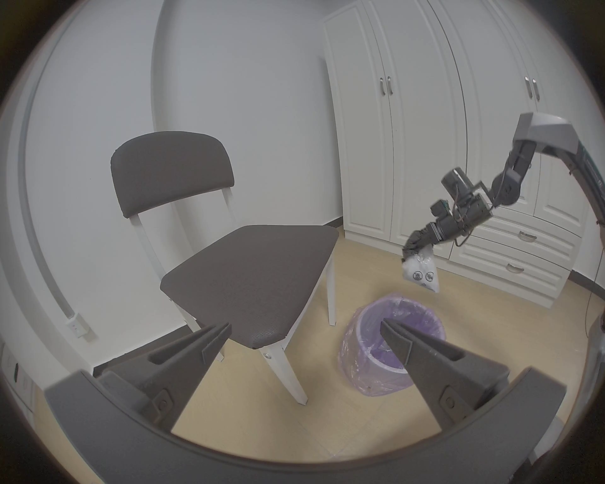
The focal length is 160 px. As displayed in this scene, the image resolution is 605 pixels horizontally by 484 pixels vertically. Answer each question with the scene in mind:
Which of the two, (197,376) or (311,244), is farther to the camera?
(311,244)

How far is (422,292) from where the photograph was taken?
70.3cm

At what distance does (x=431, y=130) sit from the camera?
57.7 centimetres

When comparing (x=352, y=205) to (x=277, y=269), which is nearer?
(x=277, y=269)

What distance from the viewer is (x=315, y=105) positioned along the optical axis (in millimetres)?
1037

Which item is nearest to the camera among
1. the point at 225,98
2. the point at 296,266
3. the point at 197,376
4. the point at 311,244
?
the point at 197,376

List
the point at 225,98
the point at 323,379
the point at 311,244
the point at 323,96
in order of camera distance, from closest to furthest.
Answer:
the point at 311,244 → the point at 323,379 → the point at 225,98 → the point at 323,96

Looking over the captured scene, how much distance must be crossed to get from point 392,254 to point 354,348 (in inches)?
34.87

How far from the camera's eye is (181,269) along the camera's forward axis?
0.372m

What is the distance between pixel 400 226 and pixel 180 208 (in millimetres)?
1266

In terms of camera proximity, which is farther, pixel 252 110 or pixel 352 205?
pixel 352 205

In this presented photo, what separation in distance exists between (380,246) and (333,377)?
0.923 m

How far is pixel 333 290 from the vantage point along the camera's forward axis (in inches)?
21.97

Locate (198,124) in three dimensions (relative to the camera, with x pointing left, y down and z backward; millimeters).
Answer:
(534, -606, -638)

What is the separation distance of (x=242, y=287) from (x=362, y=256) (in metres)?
0.971

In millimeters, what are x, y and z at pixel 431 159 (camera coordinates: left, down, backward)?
(-667, -423, -646)

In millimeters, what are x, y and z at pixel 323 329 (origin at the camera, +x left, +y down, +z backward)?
(-92, 364, -633)

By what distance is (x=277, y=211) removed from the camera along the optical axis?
3.652 ft

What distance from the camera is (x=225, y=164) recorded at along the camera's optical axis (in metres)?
0.513

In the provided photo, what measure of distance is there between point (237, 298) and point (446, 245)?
105.6cm

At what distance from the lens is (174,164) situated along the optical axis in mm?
353

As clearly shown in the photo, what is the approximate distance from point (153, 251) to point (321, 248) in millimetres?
435

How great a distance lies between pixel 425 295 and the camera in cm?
67.8
